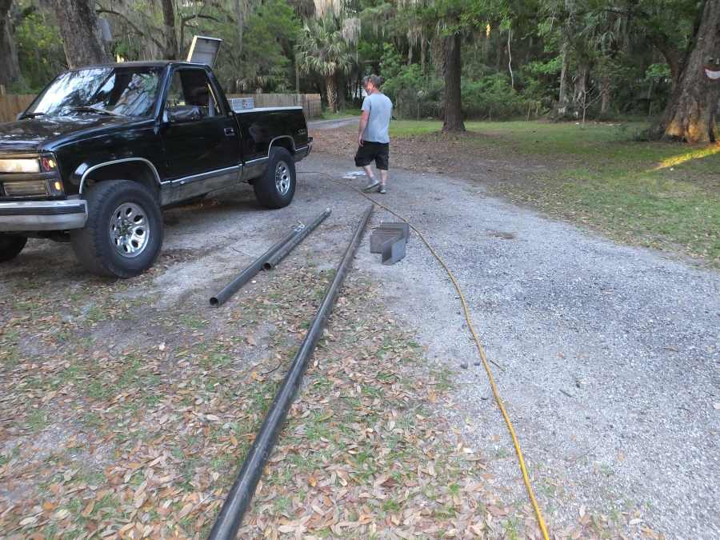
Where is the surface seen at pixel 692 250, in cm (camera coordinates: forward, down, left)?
(587, -22, -383)

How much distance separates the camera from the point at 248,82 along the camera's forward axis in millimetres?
34438

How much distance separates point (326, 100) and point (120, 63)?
40.7m

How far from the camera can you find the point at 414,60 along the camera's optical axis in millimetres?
44312

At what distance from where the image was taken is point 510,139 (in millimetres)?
18875

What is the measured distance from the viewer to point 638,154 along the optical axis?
536 inches

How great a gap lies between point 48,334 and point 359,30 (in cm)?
3849

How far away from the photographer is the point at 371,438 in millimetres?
2795

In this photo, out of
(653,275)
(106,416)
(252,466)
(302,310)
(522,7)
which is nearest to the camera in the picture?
(252,466)

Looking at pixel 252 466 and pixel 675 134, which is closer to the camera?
pixel 252 466

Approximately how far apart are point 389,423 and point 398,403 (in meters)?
0.20

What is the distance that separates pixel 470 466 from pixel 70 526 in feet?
6.17

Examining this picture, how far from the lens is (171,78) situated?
572 centimetres

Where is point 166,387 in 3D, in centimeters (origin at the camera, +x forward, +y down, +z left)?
(327, 75, 124)

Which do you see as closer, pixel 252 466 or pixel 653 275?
pixel 252 466

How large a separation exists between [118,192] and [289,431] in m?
3.07

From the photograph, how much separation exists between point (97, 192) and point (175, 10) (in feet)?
64.1

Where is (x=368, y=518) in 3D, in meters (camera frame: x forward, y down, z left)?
(2.30, 1.12, -0.04)

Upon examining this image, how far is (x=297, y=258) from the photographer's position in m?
5.57

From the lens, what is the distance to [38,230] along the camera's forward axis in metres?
4.30

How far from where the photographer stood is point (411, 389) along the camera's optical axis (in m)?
3.22

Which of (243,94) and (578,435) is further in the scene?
(243,94)

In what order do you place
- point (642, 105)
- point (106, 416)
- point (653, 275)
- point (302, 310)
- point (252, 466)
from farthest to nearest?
point (642, 105) → point (653, 275) → point (302, 310) → point (106, 416) → point (252, 466)
